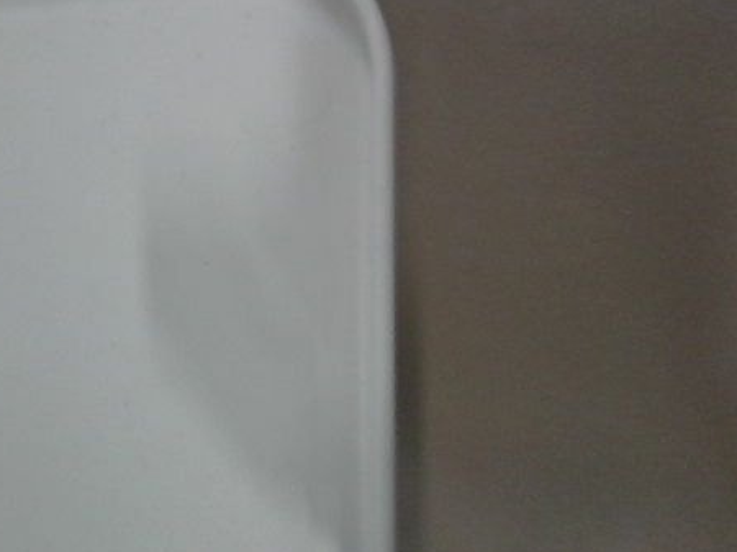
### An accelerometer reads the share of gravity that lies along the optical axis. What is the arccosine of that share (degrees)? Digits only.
20

